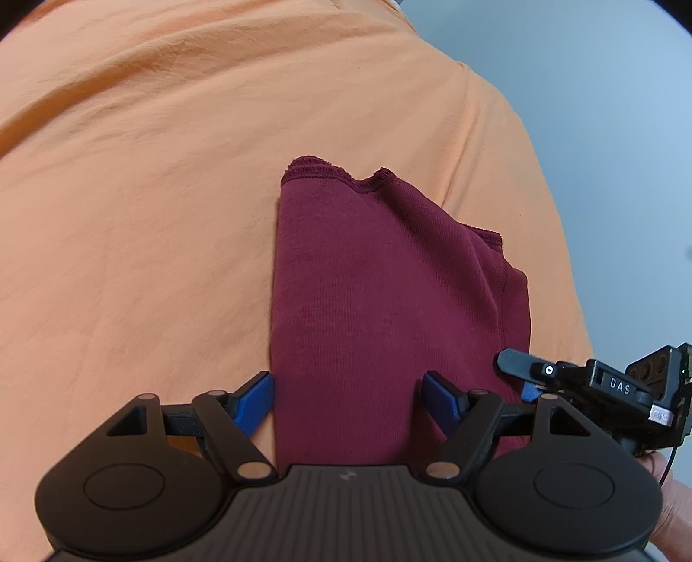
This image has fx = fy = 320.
Out of the surface at 117,71 and the surface at 542,78, the one further from the camera is the surface at 542,78.
Out of the surface at 138,294 and the surface at 180,235, the one further from the camera is the surface at 180,235.
Out of the surface at 602,234 and the surface at 190,182, the one further from the camera is the surface at 602,234.
The distance from the camera to the surface at 142,210 is 0.15 m.
